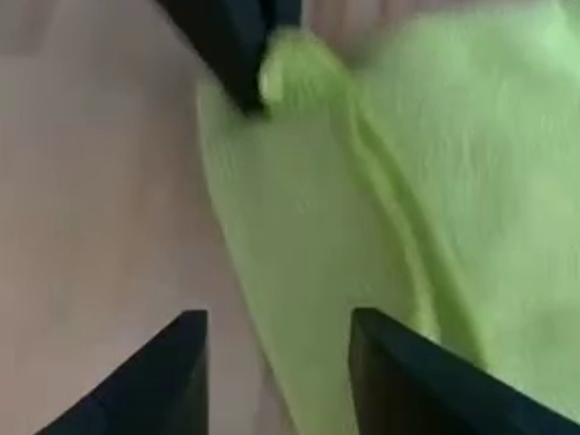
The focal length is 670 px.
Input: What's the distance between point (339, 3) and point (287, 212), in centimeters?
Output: About 7.3 centimeters
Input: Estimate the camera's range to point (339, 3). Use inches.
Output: About 7.9 inches
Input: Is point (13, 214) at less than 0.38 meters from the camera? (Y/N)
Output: Y
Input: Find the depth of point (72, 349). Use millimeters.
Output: About 149 millimeters
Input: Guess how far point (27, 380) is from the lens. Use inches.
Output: About 5.7 inches
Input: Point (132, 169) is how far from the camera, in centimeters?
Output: About 17.2 centimeters
